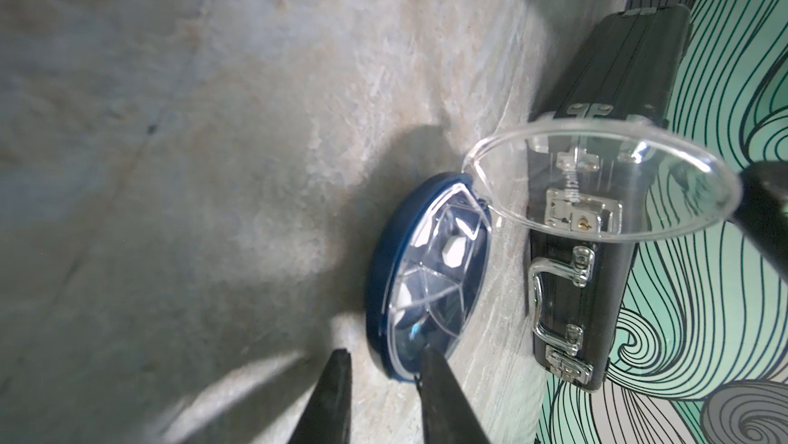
> Left or right of the claw is the black case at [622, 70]?
right
> In the direction the fingers point, how far is the black case ahead of the jaws in cm? Digits only.
15.5
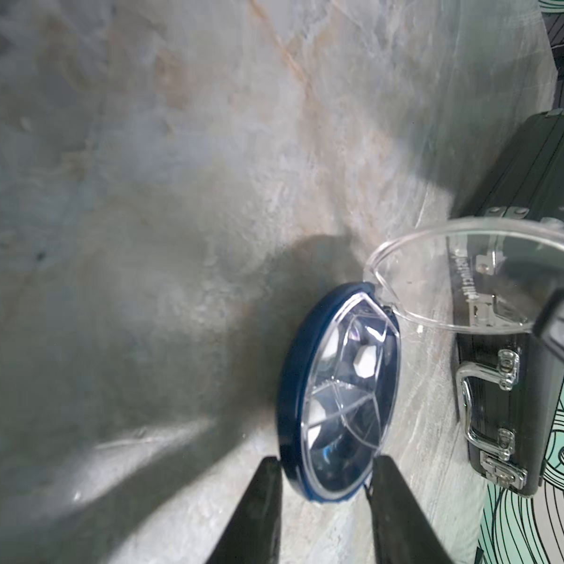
> Left or right of the claw is the large black case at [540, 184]?
right
> In the direction the fingers point, how far is the large black case ahead of the jaws in cm? Digits only.
15.2
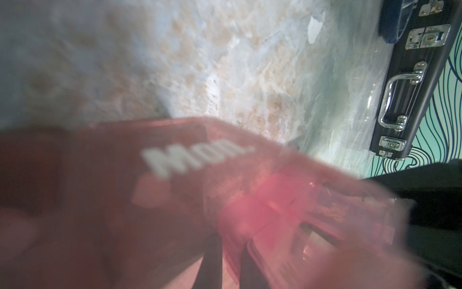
> Left or right of the claw is the large black case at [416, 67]?
right
> In the direction the fingers point, how far is the large black case ahead of the jaws in cm? Digits only.
22.8
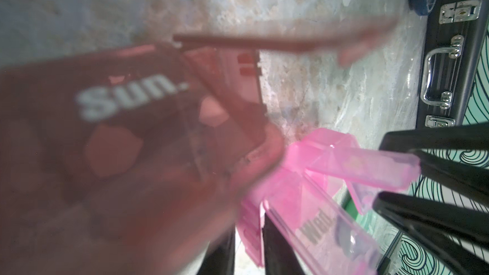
> Left or right of the claw is the large black case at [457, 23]?
right
> In the direction the fingers point, how far is the large black case ahead of the jaws in cm? Digits only.
25.3
